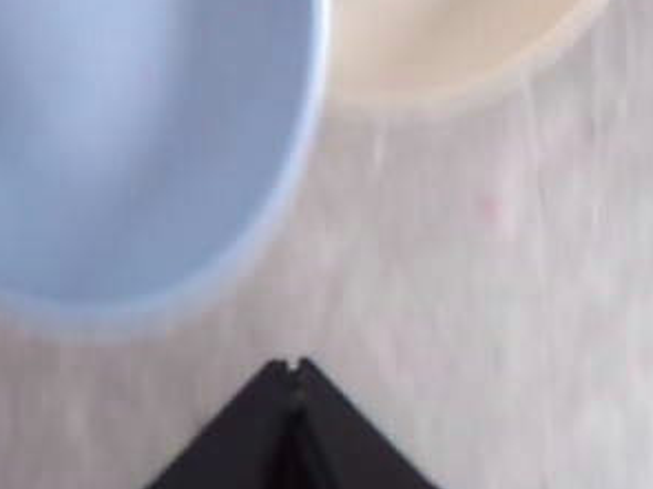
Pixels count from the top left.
Estimate the distance from the camera to pixel (339, 211). I need it in centimetres. Format: JSON
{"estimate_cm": 42.4}

Can you tell me whether pixel (1, 264) or pixel (191, 335) is closer to the camera? Format: JSON
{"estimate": "pixel (1, 264)"}

Distance of pixel (164, 91) from camera < 10 centimetres? Format: JSON
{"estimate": false}

Say which is nearer to the lens: pixel (415, 34) or pixel (620, 443). Format: JSON
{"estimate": "pixel (415, 34)"}

Estimate how far pixel (415, 34) lies from pixel (191, 335) in the physical scene. I need it in centimetres. Format: JSON
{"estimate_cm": 14.0}

